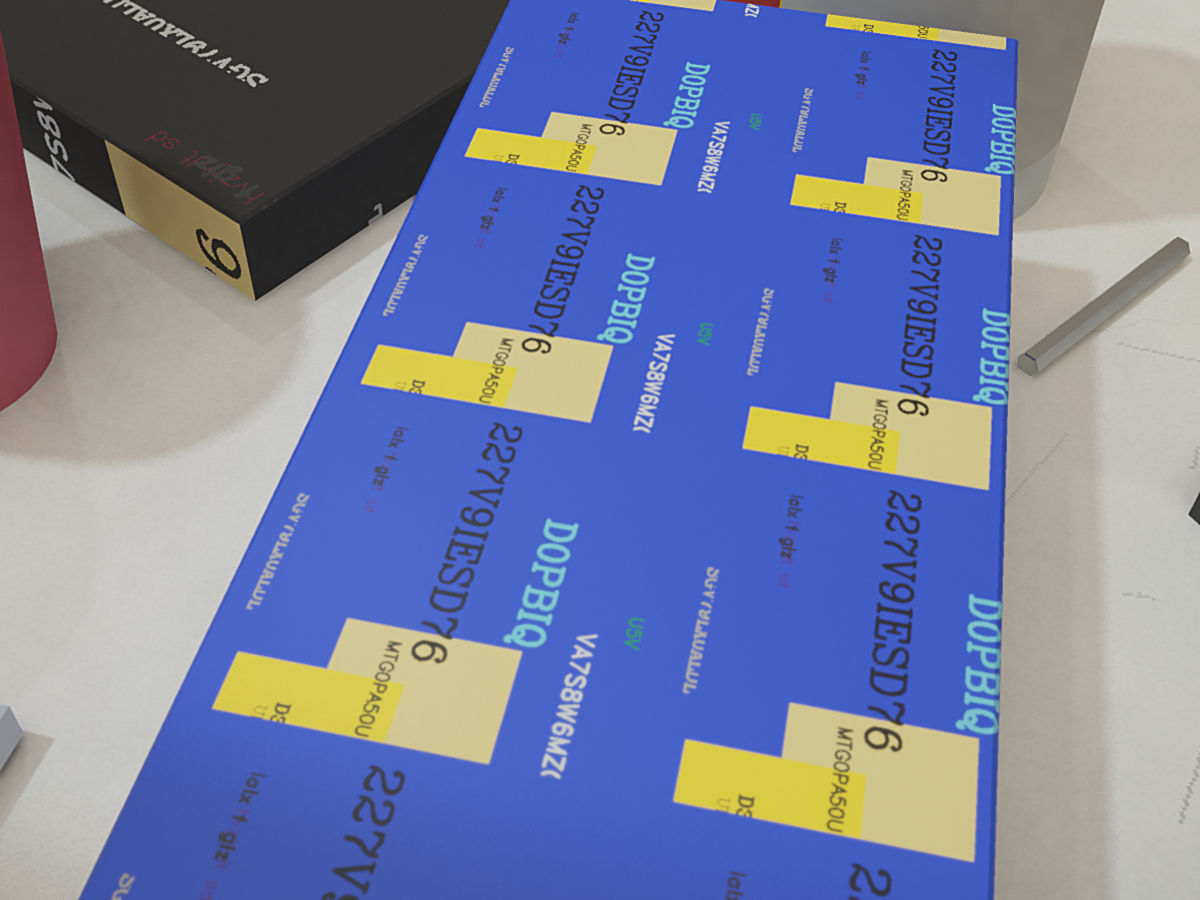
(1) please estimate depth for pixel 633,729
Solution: About 163 mm.
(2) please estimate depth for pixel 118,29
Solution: About 326 mm.
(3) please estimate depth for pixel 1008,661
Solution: About 242 mm.
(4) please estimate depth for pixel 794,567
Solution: About 179 mm.
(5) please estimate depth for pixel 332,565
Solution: About 178 mm.
